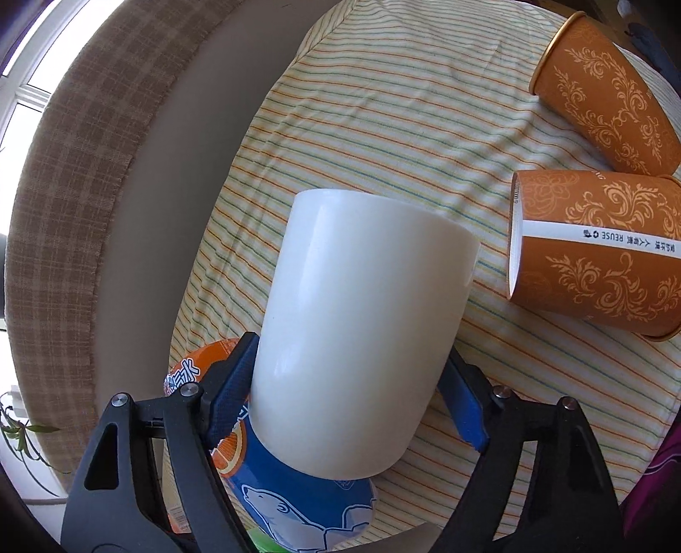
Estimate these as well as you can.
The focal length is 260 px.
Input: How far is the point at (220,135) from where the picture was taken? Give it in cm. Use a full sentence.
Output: Looking through the camera, the point at (220,135) is about 25.3 centimeters away.
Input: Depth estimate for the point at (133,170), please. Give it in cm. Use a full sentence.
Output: The distance from the camera to the point at (133,170) comes out to 18.5 centimeters.
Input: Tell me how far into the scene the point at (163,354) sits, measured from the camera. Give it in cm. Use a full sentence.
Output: The distance from the camera to the point at (163,354) is 28.4 centimeters.
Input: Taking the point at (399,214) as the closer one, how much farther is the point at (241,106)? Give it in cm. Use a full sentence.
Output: Relative to the camera, the point at (241,106) is deeper than the point at (399,214) by 19.3 centimeters.
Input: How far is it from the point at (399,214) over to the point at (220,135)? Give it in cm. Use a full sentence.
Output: Measured point to point, the point at (399,214) and the point at (220,135) are 28.5 centimeters apart.
